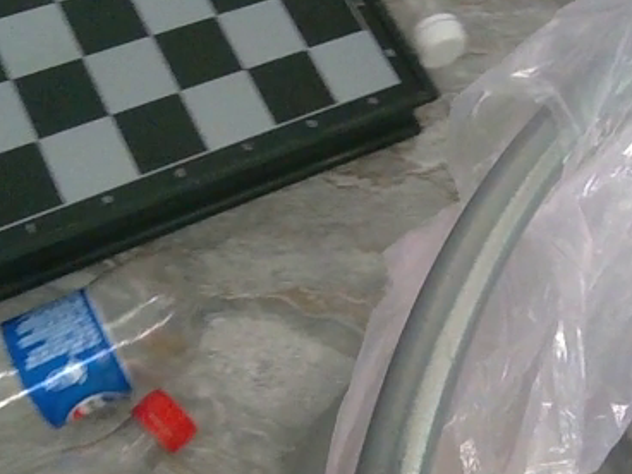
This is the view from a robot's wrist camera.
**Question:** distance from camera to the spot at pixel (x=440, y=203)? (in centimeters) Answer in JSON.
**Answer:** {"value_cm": 42.4}

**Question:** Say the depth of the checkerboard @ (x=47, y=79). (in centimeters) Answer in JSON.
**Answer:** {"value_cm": 37.8}

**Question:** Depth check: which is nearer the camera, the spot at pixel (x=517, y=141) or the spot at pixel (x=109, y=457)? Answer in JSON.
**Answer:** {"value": "spot at pixel (x=517, y=141)"}

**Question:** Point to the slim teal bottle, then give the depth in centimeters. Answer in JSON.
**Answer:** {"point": null, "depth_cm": null}

